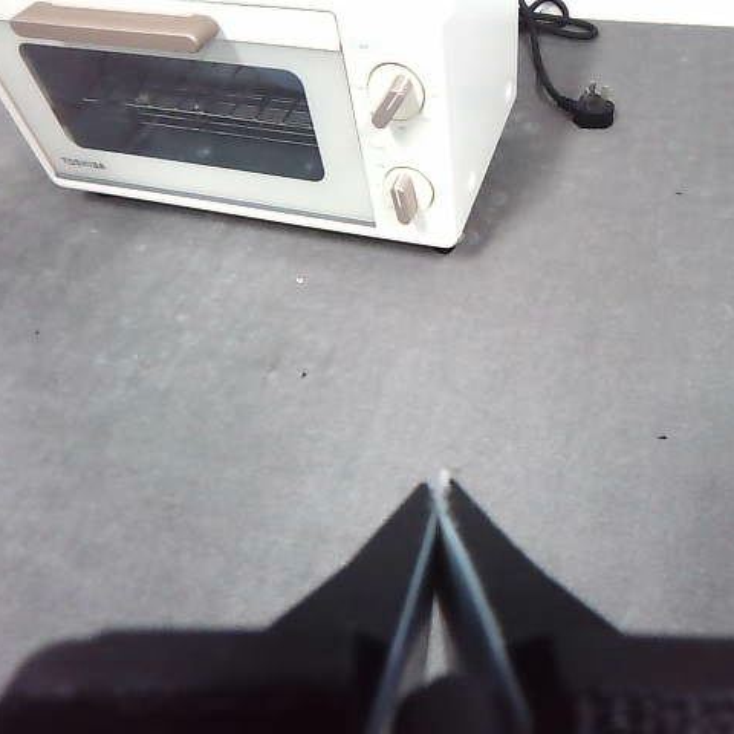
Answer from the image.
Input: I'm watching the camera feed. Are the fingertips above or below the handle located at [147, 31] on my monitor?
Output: below
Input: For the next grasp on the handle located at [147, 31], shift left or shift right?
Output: left
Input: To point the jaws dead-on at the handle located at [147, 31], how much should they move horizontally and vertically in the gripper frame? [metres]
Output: 0.175 metres left and 0.108 metres up
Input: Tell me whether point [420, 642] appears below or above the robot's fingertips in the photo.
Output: below
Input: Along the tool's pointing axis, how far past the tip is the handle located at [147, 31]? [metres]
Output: about 0.341 metres
